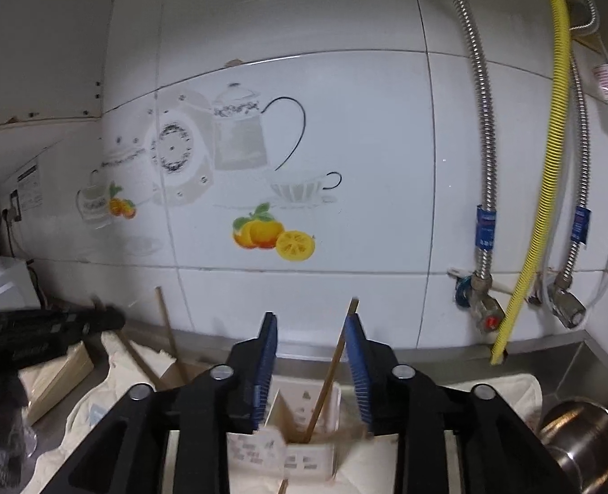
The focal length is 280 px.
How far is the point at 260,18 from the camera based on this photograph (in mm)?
235

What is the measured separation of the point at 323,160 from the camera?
0.279m

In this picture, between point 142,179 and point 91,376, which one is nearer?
point 142,179

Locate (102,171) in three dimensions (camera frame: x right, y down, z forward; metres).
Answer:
(-0.319, -0.120, 0.340)

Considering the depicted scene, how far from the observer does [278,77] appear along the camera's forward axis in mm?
257

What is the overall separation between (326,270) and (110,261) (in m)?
0.371

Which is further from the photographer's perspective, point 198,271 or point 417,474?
point 198,271

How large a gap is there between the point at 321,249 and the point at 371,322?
114mm

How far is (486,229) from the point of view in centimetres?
23.0

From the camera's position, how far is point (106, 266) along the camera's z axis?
0.402 meters

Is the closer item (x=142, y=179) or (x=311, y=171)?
(x=311, y=171)

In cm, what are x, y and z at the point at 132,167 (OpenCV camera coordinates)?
(-24.3, -11.4, 32.7)

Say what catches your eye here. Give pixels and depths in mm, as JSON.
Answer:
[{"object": "chopstick", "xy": [332, 373], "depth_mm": 250}]

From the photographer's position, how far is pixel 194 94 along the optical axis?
27.8cm

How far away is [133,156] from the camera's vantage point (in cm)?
32.1

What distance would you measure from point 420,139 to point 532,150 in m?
0.142

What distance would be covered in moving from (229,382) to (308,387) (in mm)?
215

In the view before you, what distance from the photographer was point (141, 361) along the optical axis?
23.2 cm
